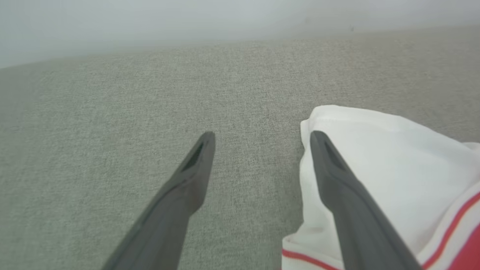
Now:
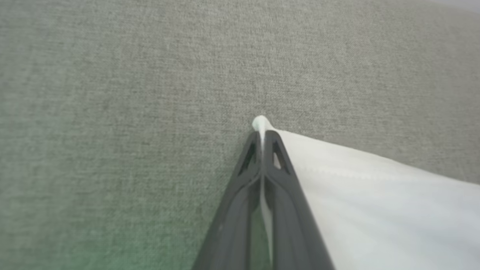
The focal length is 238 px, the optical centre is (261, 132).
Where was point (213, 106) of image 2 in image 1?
[239, 121]
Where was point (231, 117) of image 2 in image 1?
[250, 126]
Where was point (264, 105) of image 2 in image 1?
[268, 116]
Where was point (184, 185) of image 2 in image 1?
[229, 161]
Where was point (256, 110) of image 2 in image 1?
[263, 120]
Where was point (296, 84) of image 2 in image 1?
[286, 103]
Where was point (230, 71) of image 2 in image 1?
[247, 103]
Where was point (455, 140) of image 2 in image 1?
[406, 117]
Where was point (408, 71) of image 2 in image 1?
[364, 81]
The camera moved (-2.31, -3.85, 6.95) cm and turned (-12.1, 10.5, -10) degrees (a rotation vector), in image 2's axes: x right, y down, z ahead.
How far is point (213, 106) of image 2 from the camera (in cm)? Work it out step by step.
Same point in image 1: (239, 121)
Lens distortion: small
Without the rotation = (239, 121) rotated by (12.1, -10.5, 10) degrees = (199, 60)
Parallax in y = 60 − 106 = -46 px
Pixels from centre = 60 − 132 = -72 px
Depth = (focal length × move down − pixels from centre × move ahead) / parallax = (238 × (-3.85) − (-72) × 6.95) / (-46) = (-916.3 − (-500.4)) / (-46) = -415.9 / (-46) = 9.0 cm
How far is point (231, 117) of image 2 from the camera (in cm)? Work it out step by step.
Same point in image 1: (250, 126)
Lens distortion: small
Without the rotation = (250, 126) rotated by (12.1, -10.5, 10) degrees = (210, 68)
Parallax in y = 68 − 117 = -49 px
Pixels from centre = 68 − 132 = -64 px
Depth = (focal length × move down − pixels from centre × move ahead) / parallax = (238 × (-3.85) − (-64) × 6.95) / (-49) = (-916.3 − (-444.8)) / (-49) = -471.5 / (-49) = 9.6 cm
